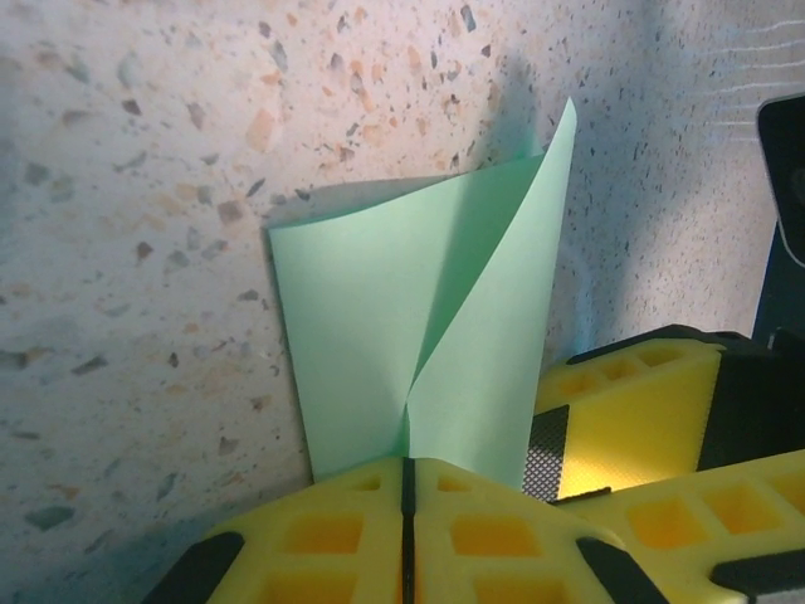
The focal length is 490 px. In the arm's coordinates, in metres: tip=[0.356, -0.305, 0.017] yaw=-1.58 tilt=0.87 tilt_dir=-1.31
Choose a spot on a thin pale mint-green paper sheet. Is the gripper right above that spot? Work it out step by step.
Thin pale mint-green paper sheet: pixel (415, 296)
Going straight down, the gripper lands at: (385, 468)
Gap right in the image ≈ 0.005 m
Gap up in the image ≈ 0.035 m
Image right, in the arm's axes = (cos(yaw), sin(yaw)) = (cos(-1.58), sin(-1.58)) = (-0.009, -1.000)
Image up, in the arm's axes = (-sin(yaw), cos(yaw)) = (1.000, -0.009)
Move = gap right × image right + gap up × image up = 0.005 × (-0.009, -1.000) + 0.035 × (1.000, -0.009) = (0.035, -0.005) m
New position = tip + move = (0.356, -0.305) + (0.035, -0.005) = (0.391, -0.310) m
Distance to move = √(0.035² + (-0.005)²) = 0.035 m
Lined up (within 0.02 m)? 0.035 ≥ 0.02, so no
